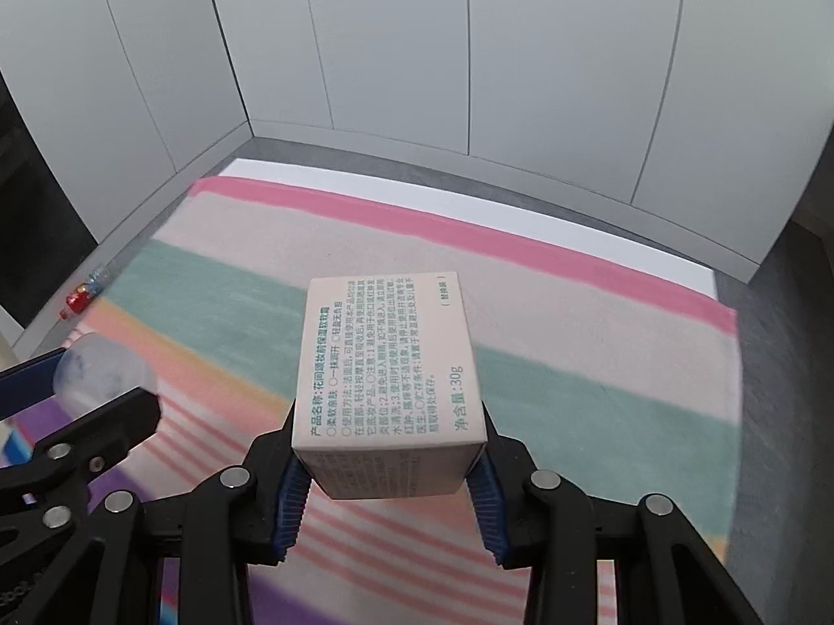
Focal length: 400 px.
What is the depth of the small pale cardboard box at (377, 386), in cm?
9.0
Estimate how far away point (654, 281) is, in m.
0.269
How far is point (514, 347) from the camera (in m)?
0.251
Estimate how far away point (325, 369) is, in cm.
9.1
